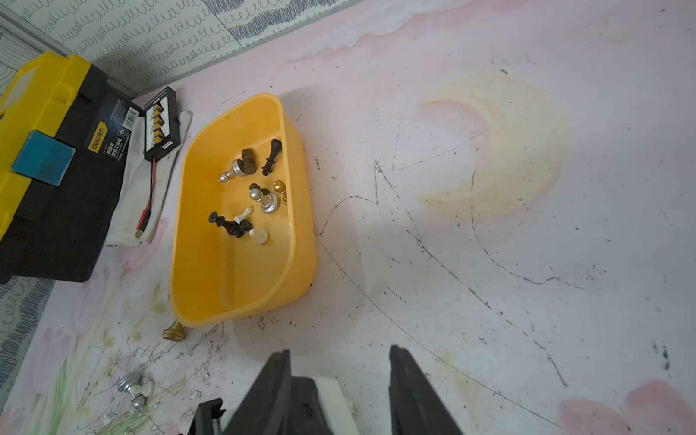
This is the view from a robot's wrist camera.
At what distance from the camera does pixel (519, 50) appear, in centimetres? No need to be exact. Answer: Seen from the camera, pixel (519, 50) lies at a depth of 30 cm.
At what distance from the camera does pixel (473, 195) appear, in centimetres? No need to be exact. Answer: Seen from the camera, pixel (473, 195) lies at a depth of 27 cm.
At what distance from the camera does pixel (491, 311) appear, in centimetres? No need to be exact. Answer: Seen from the camera, pixel (491, 311) lies at a depth of 24 cm.
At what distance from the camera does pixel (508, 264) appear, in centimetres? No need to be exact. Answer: Seen from the camera, pixel (508, 264) lies at a depth of 25 cm.
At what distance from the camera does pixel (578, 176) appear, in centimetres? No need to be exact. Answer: Seen from the camera, pixel (578, 176) lies at a depth of 24 cm.
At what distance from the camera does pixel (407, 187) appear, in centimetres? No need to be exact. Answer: Seen from the camera, pixel (407, 187) lies at a depth of 30 cm.
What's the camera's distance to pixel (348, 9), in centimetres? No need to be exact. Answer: In this image, the depth of pixel (348, 9) is roughly 44 cm.
